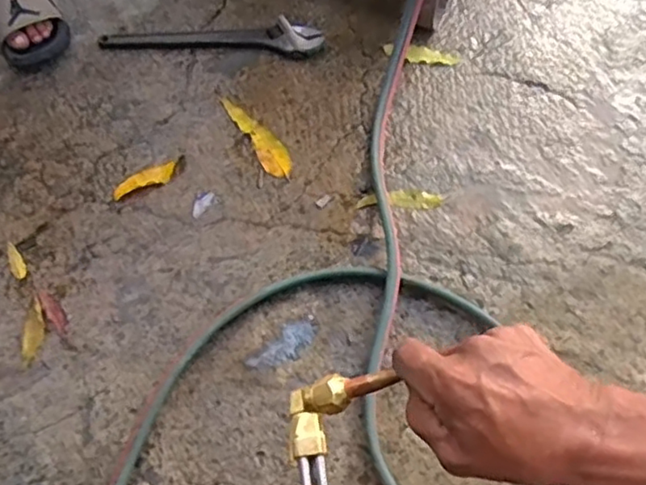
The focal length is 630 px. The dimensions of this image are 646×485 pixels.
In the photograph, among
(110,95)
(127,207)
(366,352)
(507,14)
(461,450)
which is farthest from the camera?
(507,14)

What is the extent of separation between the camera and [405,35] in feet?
3.31

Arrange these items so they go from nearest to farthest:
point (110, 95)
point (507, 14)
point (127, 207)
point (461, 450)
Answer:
point (461, 450)
point (127, 207)
point (110, 95)
point (507, 14)

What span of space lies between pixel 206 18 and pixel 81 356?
60.6 cm

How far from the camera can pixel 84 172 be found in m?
0.90

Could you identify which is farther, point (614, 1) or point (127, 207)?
point (614, 1)

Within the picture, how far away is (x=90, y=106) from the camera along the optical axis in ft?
3.15

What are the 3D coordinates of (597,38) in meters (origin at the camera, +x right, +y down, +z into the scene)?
(0.473, -0.352, 1.100)

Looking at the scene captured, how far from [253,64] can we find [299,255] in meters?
0.35

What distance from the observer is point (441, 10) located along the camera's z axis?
3.608 feet

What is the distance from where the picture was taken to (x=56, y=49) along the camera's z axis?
997 mm

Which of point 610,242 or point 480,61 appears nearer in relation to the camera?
point 610,242

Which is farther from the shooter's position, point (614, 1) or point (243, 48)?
point (614, 1)

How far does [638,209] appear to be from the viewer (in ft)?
3.05

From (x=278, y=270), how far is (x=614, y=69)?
0.68 m

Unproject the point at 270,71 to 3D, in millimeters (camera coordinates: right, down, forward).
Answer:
(-86, -276, 1016)

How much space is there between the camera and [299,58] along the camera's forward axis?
1031 mm

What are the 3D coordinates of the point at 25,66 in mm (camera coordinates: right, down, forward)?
(-470, -277, 984)

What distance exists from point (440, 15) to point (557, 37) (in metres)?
0.20

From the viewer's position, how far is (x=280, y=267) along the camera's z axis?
33.45 inches

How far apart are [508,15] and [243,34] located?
466 millimetres

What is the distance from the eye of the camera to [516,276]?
85.7 centimetres

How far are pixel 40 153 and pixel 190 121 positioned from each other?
22.3cm
